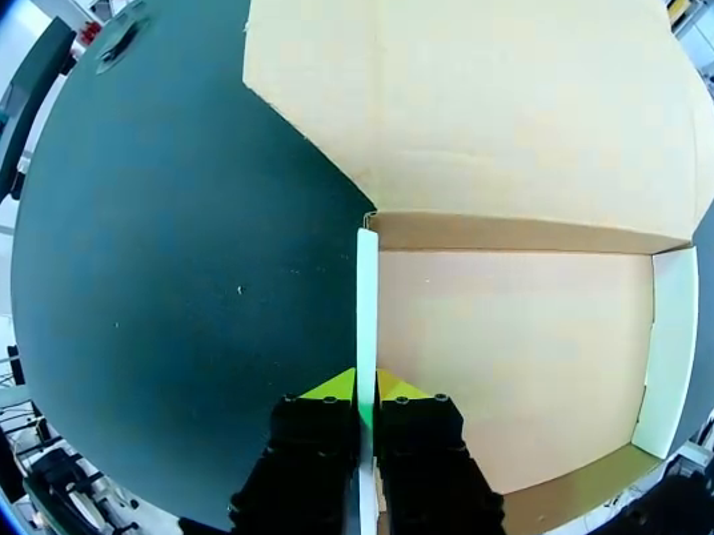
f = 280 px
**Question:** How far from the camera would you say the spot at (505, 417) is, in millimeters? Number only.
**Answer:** 108

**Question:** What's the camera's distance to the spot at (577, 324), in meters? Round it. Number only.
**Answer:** 0.11

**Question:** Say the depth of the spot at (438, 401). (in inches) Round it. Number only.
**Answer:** 3

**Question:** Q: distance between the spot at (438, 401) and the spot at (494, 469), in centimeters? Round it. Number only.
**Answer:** 9

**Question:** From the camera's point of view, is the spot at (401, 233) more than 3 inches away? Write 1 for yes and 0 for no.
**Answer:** 1

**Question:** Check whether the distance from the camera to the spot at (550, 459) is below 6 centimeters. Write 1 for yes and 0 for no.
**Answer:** 0

